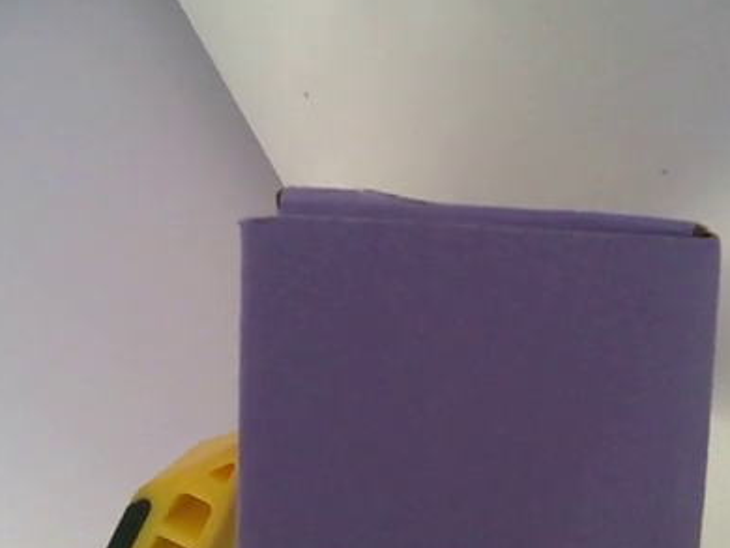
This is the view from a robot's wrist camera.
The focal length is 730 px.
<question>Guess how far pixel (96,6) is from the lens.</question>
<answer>30.3 inches</answer>
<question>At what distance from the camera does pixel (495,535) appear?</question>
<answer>2.4 inches</answer>
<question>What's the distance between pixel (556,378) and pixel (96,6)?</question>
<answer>31.7 inches</answer>
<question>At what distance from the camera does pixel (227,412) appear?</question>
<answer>30.4 inches</answer>
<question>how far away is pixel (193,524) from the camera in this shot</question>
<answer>7.7 inches</answer>
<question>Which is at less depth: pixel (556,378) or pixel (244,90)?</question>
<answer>Pixel (556,378)</answer>
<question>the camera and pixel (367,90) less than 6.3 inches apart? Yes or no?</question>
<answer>No</answer>
